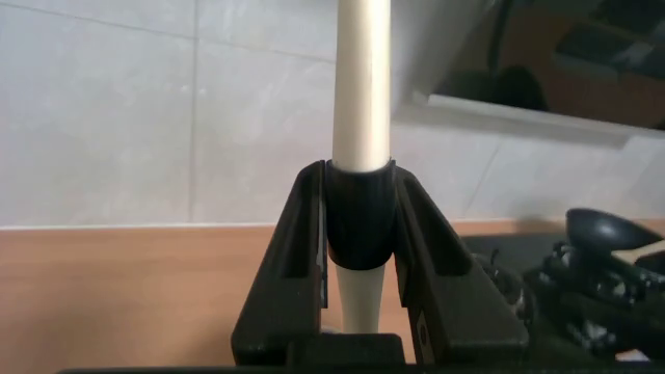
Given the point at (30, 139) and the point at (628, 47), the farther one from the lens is the point at (628, 47).
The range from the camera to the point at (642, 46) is 649 millimeters.
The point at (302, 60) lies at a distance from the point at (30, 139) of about 460 millimeters.
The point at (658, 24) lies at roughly 628 millimeters from the camera.
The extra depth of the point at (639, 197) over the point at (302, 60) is 615 millimeters.
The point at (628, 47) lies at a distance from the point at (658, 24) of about 56 millimeters.
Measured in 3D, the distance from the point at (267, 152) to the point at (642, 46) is 762 millimeters.
